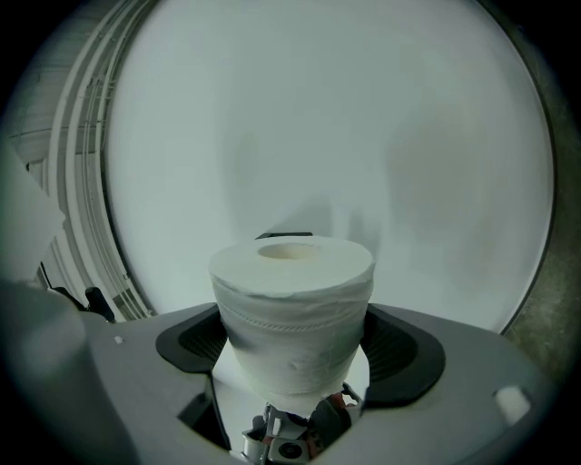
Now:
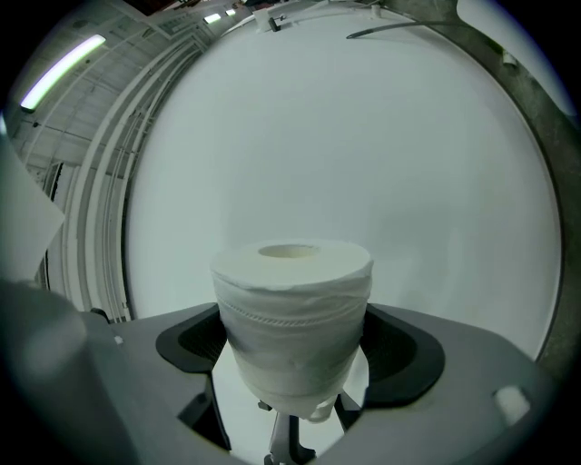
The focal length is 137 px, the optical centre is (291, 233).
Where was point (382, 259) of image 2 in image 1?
[374, 153]
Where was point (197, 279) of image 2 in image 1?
[187, 207]
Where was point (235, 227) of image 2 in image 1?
[220, 137]
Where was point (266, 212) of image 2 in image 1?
[251, 114]
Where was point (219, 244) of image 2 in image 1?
[204, 160]
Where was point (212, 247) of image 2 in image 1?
[198, 166]
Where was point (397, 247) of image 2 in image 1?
[389, 142]
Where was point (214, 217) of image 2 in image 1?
[197, 134]
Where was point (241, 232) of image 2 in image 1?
[227, 141]
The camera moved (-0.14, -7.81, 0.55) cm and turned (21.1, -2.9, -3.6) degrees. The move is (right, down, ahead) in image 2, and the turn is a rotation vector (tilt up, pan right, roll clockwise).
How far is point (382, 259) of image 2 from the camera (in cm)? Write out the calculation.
Same point in image 1: (374, 153)
Lens distortion: too large to triangulate
Depth ~ 17.5 cm
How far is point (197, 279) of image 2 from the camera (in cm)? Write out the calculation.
Same point in image 1: (187, 207)
Lens distortion: too large to triangulate
Depth ~ 27.2 cm
